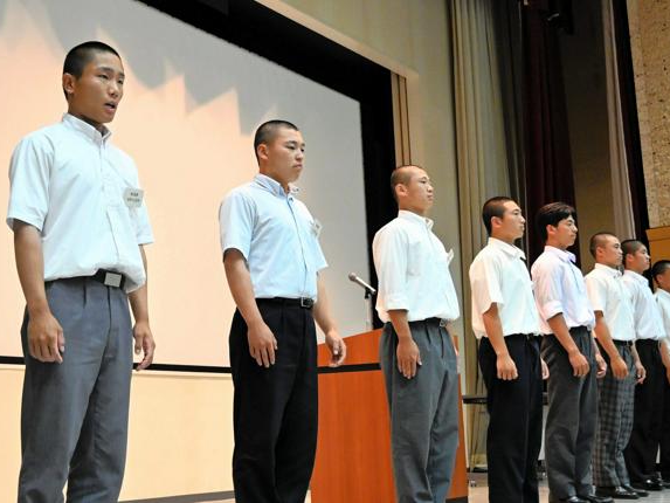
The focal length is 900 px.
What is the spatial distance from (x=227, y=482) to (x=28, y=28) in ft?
9.30

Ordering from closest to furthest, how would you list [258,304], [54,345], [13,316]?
[54,345], [258,304], [13,316]

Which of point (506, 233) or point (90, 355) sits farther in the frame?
point (506, 233)

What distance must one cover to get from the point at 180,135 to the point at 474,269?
99.6 inches

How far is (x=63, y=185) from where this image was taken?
6.74 ft

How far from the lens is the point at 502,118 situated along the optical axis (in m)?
7.81

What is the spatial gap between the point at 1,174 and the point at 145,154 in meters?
0.94

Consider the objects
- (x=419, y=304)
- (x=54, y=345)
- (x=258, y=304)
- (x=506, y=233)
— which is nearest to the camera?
(x=54, y=345)

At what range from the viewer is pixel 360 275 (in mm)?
6850

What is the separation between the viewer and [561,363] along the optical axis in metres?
3.92

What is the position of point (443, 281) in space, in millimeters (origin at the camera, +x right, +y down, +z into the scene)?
(381, 104, 3162)

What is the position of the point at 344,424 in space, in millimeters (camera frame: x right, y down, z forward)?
(40, 741, 3881)

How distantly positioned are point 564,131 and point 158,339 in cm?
439

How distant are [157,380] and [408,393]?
241 cm

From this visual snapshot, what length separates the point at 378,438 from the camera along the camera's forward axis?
379cm

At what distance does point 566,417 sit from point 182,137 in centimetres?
285

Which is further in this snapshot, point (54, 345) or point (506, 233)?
point (506, 233)

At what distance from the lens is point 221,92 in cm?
579

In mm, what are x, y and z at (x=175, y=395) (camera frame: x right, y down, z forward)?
(-910, 827, 5181)

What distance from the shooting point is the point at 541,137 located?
7636 mm

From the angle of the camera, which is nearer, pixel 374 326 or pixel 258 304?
pixel 258 304

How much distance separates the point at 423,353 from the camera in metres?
3.05

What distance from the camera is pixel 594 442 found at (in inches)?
165
